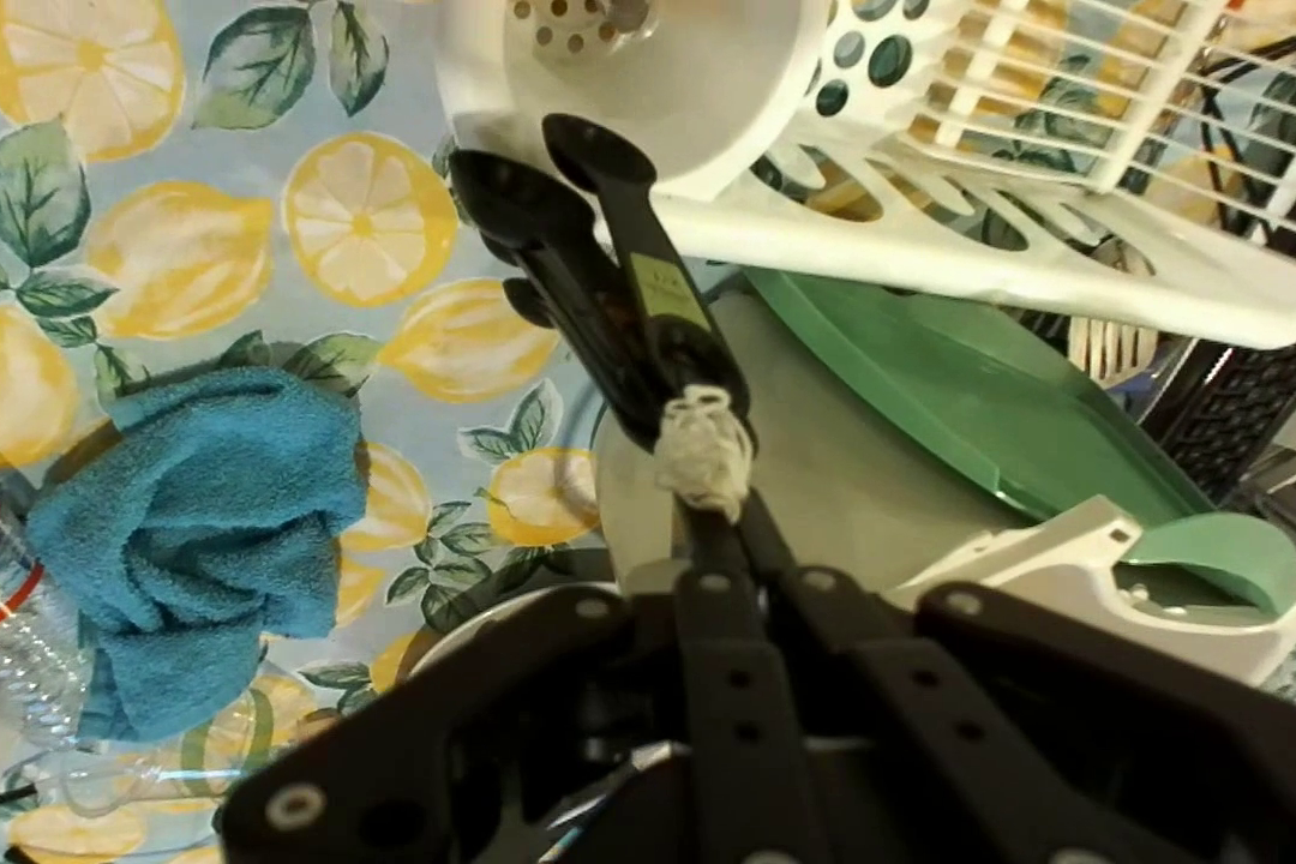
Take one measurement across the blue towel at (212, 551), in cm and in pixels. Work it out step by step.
Physical size ≈ 15.5 cm
Opposite edges: (168, 385), (248, 683)
Apparent size = sqrt((248 - 168)^2 + (683 - 385)^2) = 309 px
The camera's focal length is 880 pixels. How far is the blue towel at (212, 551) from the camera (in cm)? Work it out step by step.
Depth = focal length * physical size / apparent size = 880 * 15.5 / 309 = 44.1 cm
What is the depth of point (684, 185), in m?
0.304
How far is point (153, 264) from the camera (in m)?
0.376
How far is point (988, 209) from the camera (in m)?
0.413
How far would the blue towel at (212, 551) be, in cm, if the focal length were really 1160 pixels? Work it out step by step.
Depth = focal length * physical size / apparent size = 1160 * 15.5 / 309 = 58.2 cm
